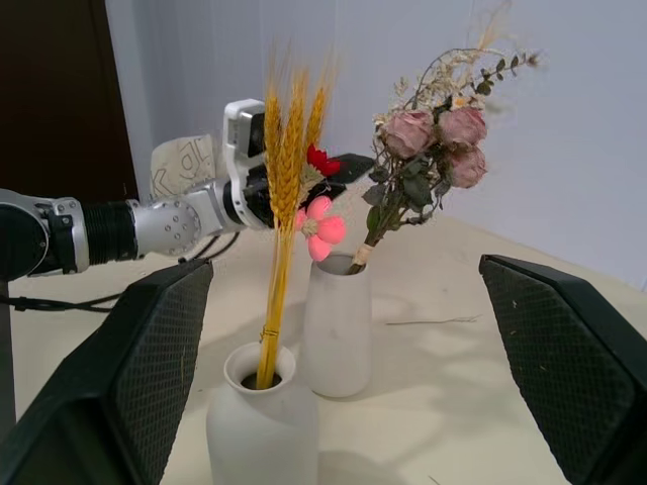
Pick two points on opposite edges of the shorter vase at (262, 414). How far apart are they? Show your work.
Actual span ≈ 7.0 cm
Edges: (207, 414), (316, 414)
Apparent span = 316 − 207 = 109 px
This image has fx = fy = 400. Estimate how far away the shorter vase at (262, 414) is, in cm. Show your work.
Depth = focal length × actual span ÷ apparent span = 400 × 7.0 ÷ 109 = 25.7 cm
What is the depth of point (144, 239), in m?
0.34
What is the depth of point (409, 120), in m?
0.30
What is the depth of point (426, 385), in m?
0.41
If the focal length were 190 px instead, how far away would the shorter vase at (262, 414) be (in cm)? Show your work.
Depth = focal length × actual span ÷ apparent span = 190 × 7.0 ÷ 109 = 12.2 cm
